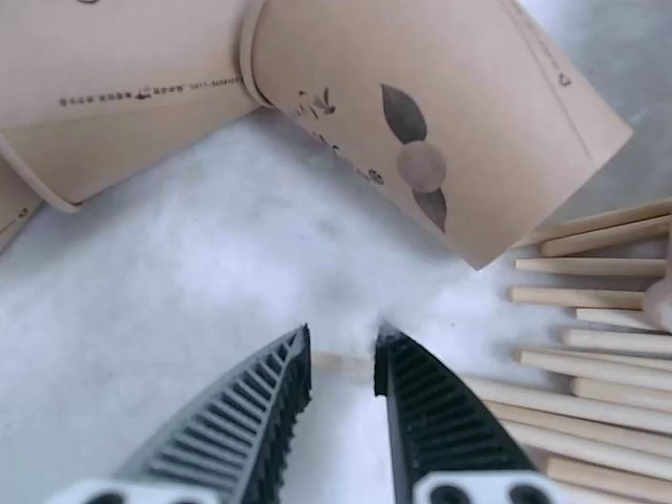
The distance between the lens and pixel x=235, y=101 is sixteen centimetres.
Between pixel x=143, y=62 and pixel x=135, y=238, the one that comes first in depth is pixel x=143, y=62.
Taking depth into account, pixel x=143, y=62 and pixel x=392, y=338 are ten centimetres apart.
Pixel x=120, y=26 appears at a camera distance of twelve centimetres.
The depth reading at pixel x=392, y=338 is twelve centimetres.
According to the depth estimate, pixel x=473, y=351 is fifteen centimetres from the camera.
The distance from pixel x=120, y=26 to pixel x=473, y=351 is thirteen centimetres.
